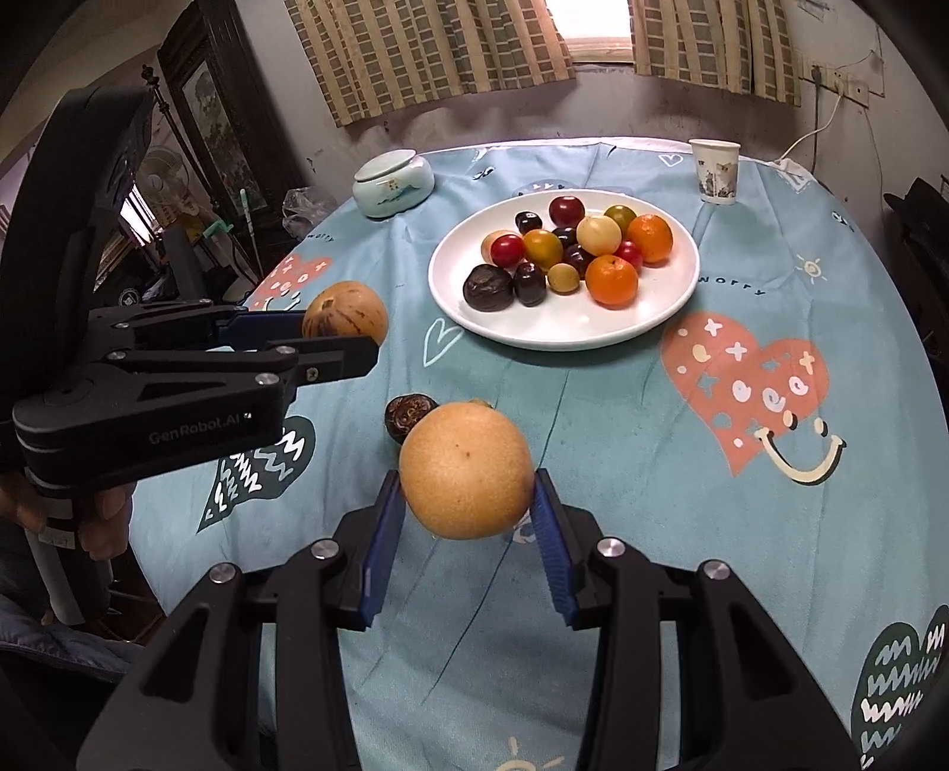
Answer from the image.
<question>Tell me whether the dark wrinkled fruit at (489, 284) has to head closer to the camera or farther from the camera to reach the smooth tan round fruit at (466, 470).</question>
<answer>closer</answer>
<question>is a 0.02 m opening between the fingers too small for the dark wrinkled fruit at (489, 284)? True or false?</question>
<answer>True.</answer>
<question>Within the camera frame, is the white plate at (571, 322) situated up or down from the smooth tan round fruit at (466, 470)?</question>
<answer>up</answer>
